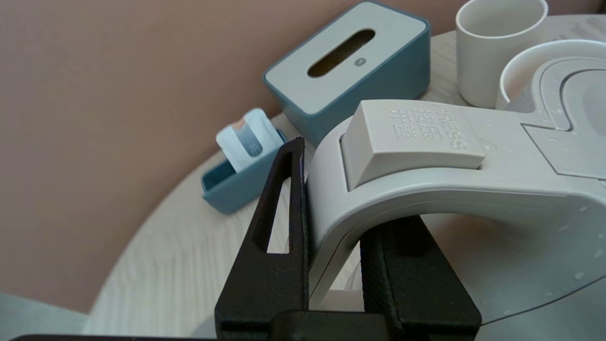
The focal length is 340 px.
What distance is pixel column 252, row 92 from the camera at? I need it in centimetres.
47.3 centimetres.
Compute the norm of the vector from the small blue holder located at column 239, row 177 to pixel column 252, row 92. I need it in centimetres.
13.9 centimetres.
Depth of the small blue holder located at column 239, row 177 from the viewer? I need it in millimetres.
397 millimetres.
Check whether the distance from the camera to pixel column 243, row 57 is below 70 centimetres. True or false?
True.
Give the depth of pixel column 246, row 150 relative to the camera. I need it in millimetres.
424 millimetres.
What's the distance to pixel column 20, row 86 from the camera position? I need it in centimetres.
34.9 centimetres.
